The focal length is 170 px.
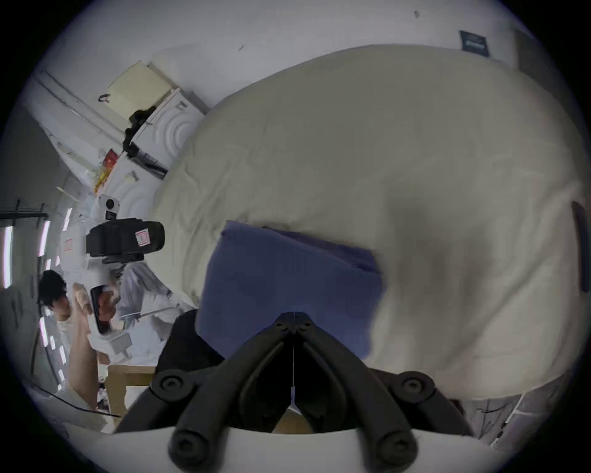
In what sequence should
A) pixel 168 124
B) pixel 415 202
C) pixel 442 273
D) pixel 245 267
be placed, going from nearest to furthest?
pixel 442 273 < pixel 415 202 < pixel 245 267 < pixel 168 124

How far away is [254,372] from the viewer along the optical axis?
1.97 inches

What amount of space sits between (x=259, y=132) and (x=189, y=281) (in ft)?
1.268

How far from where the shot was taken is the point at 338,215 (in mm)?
208

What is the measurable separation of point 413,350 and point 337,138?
308mm

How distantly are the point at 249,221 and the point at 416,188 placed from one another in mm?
246

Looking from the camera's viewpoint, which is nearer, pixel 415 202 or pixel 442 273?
pixel 442 273

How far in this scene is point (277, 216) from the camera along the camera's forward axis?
254 mm

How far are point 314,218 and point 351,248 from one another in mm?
64

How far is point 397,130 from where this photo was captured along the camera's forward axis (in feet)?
0.680

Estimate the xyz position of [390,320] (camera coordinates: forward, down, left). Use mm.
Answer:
(142, 81, -92)

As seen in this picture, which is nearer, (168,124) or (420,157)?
(420,157)

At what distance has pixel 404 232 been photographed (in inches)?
6.44

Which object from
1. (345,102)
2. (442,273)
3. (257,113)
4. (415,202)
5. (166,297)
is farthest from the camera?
(166,297)

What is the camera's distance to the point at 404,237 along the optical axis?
6.38 inches

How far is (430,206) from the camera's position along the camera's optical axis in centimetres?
15.6

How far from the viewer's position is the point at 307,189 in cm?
24.5

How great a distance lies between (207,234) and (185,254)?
0.096m

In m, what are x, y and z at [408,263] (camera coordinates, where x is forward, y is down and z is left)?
(0.152, 0.027, -0.113)

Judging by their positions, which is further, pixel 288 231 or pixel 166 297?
pixel 166 297

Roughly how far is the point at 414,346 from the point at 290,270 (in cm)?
15.6

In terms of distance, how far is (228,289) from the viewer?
0.717ft

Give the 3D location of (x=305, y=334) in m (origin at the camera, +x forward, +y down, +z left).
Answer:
(0.074, 0.046, -0.005)
